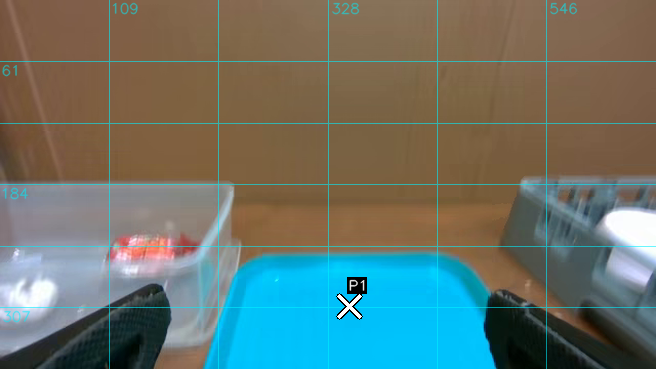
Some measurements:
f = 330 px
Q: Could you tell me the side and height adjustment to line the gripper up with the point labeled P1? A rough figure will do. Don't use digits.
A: right: two centimetres, down: twenty-two centimetres
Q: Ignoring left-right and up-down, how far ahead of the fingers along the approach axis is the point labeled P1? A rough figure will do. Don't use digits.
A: twenty-one centimetres
